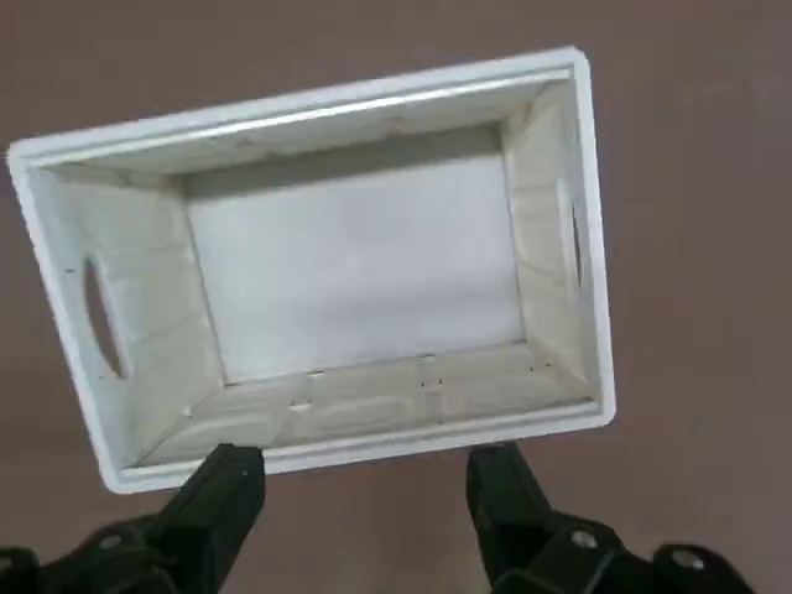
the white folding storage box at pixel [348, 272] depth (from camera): 545 mm
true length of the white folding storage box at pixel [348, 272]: 417 mm
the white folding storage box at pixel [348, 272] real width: 279 mm
